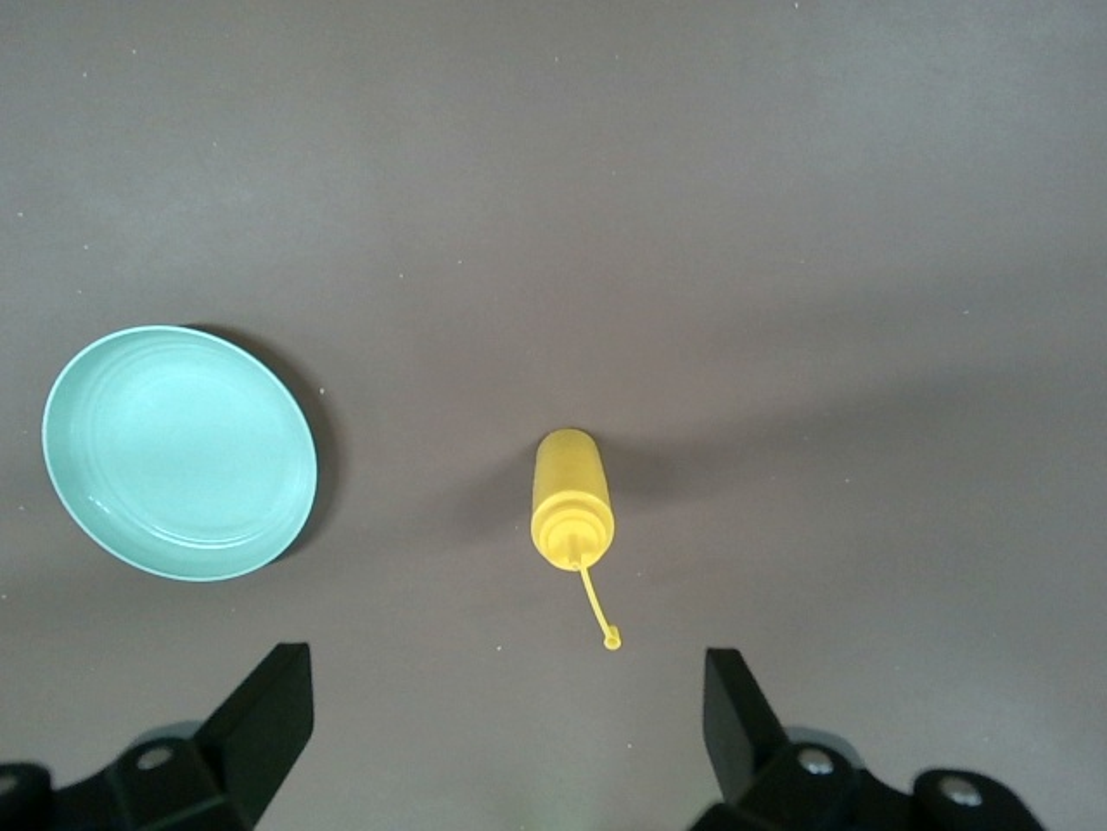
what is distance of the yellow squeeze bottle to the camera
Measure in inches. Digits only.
14.7
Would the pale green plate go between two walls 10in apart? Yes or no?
Yes
